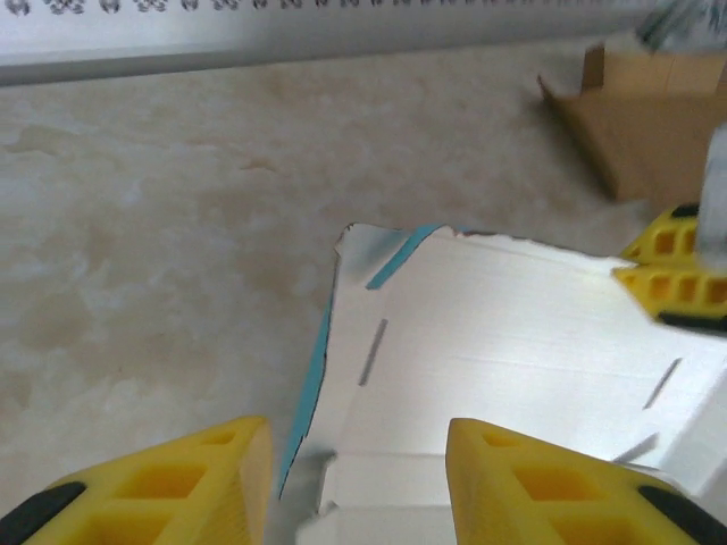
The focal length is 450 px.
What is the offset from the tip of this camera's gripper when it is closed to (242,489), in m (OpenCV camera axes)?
(-0.019, 0.001, -0.021)

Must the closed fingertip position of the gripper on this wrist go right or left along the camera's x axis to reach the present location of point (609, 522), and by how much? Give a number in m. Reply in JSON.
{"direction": "right", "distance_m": 0.033}

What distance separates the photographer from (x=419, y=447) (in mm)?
249

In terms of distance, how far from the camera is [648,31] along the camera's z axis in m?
0.655

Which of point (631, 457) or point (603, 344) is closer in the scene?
point (603, 344)

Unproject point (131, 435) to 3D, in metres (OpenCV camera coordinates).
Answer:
(-0.124, 0.088, 0.244)

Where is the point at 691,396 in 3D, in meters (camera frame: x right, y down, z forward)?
(0.209, 0.075, 0.275)

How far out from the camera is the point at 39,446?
23.2 cm

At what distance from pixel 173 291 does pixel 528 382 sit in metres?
0.223

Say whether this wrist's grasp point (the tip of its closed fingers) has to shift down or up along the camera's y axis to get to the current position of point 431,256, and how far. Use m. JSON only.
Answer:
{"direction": "up", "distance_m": 0.043}

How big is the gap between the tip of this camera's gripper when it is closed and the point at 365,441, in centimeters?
15.4

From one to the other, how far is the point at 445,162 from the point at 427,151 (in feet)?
0.064

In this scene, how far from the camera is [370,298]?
19.1 cm

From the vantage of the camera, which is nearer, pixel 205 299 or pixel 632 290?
pixel 632 290

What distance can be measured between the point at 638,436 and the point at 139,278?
338 mm

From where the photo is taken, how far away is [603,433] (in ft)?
0.901

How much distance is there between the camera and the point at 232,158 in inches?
13.82

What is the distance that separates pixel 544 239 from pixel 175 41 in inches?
14.37

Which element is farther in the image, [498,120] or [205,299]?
[498,120]

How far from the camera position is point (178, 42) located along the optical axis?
0.385 metres

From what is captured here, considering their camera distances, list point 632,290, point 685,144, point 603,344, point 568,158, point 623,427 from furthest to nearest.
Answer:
point 685,144, point 568,158, point 623,427, point 603,344, point 632,290

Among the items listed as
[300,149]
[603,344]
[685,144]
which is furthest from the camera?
[685,144]

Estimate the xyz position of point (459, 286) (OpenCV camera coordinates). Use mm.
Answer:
(47, 5, 203)

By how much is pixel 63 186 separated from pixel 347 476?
0.877ft

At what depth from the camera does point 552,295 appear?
0.216 metres

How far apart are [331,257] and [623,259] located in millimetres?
189

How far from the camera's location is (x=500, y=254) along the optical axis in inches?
7.79
